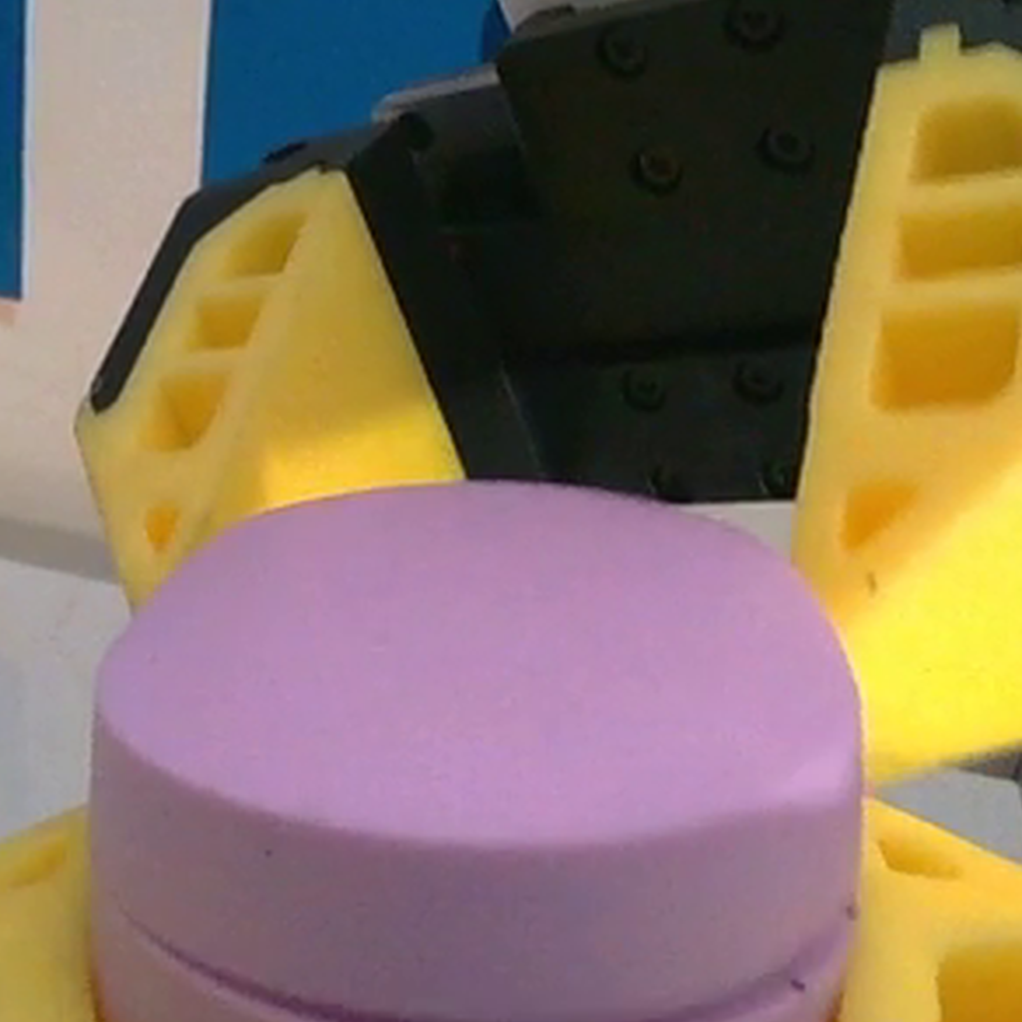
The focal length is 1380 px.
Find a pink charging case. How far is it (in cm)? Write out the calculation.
Location: (474, 778)
Edges: (92, 848), (859, 848)
Span in the image = 859 - 92 = 767 px
Actual span ≈ 3.6 cm
Depth = focal length × actual span / span in the image = 1380 × 3.6 / 767 = 6.5 cm
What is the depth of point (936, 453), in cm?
10.0
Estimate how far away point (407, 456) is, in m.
0.162
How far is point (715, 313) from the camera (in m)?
0.172
